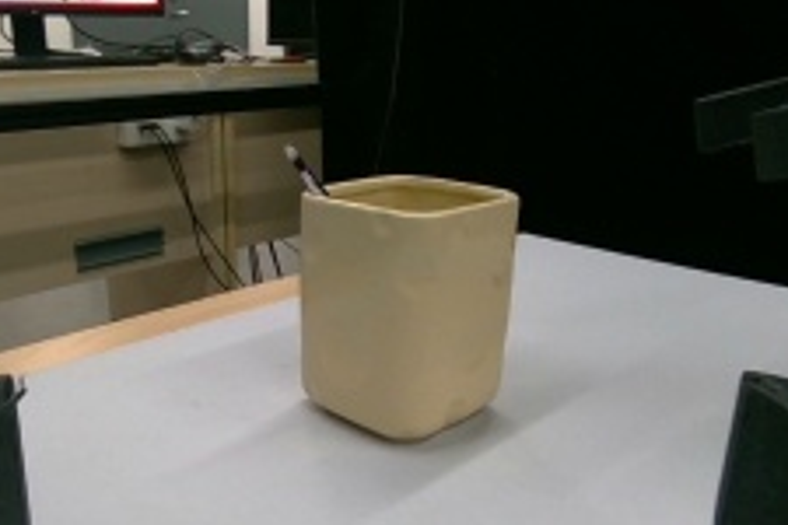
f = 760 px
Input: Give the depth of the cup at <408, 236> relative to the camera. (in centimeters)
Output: 31.2 cm, roughly.
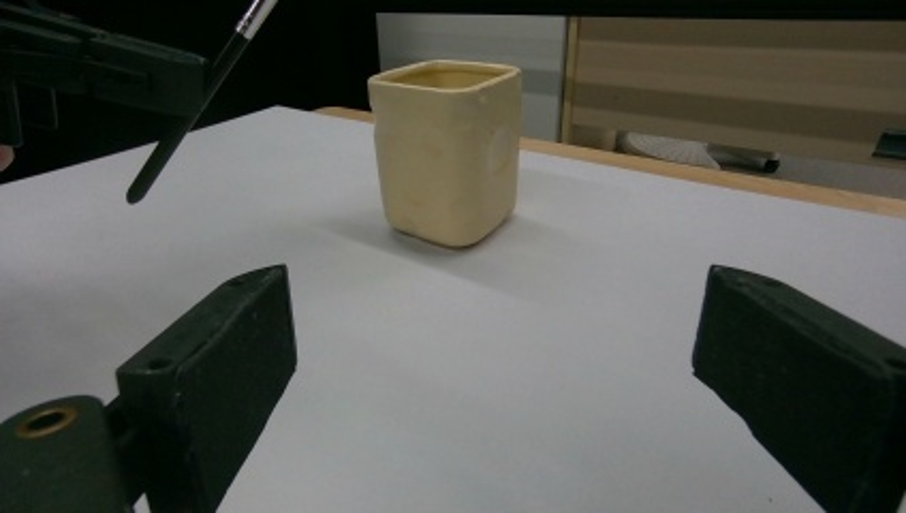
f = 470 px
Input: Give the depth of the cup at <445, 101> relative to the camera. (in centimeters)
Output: 26.4 cm, roughly.
